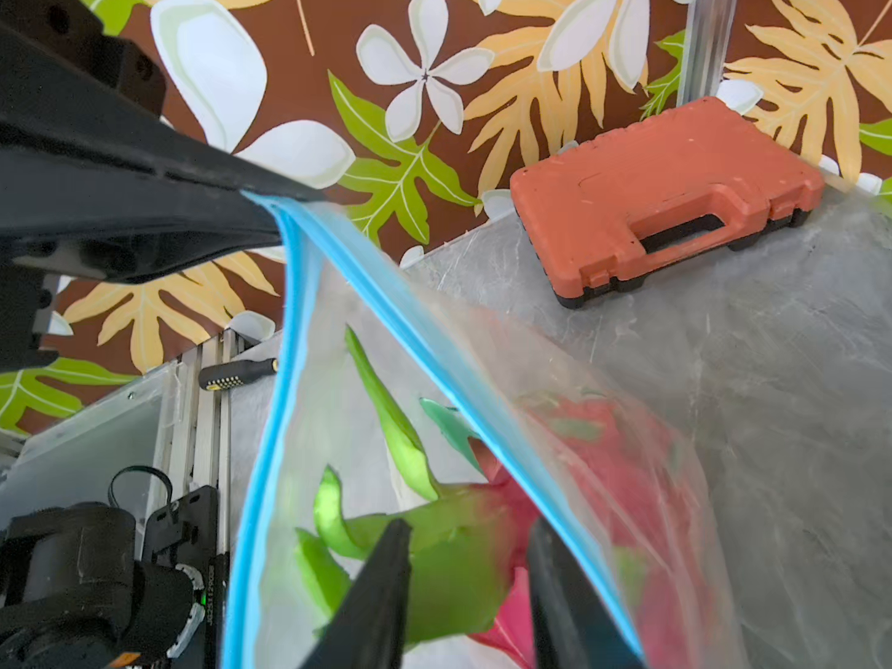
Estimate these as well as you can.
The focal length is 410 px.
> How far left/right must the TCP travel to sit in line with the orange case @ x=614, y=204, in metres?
0.153 m right
